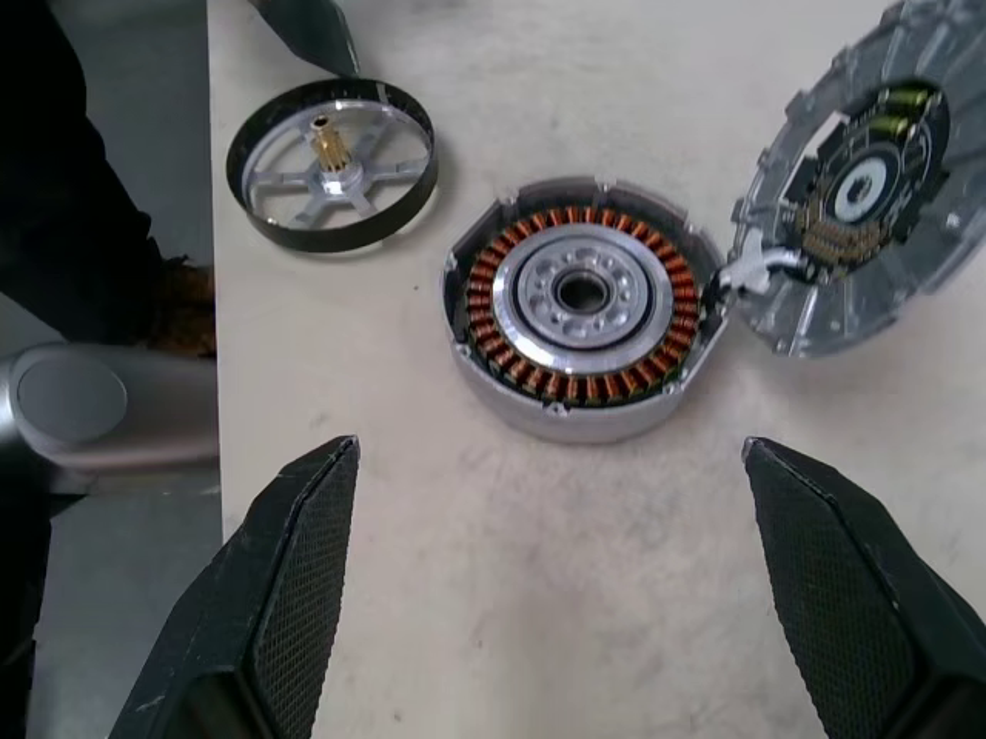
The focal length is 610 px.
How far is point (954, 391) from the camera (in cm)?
19.8
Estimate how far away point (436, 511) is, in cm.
18.9
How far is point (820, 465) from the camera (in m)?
0.09
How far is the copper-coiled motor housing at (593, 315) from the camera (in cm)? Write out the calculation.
Physical size ≈ 8.7 cm
Opposite edges: (463, 240), (695, 374)
Apparent size = √((695 - 463)² + (374 - 240)²) = 268 px
Distance = focal length · physical size / apparent size = 610 · 8.7 / 268 = 19.8 cm
